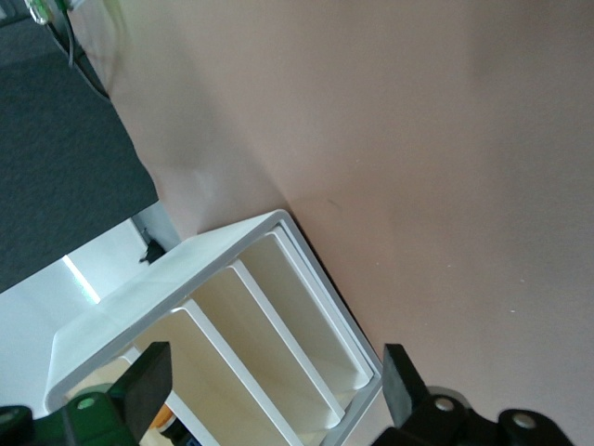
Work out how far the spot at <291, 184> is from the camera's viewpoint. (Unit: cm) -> 40.3 cm
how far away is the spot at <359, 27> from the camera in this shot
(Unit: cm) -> 24.6 cm
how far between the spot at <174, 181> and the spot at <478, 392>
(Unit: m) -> 0.557 m
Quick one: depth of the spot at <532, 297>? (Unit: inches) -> 10.6 in
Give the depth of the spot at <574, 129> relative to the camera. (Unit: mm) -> 194 mm
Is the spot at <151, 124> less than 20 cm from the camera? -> no
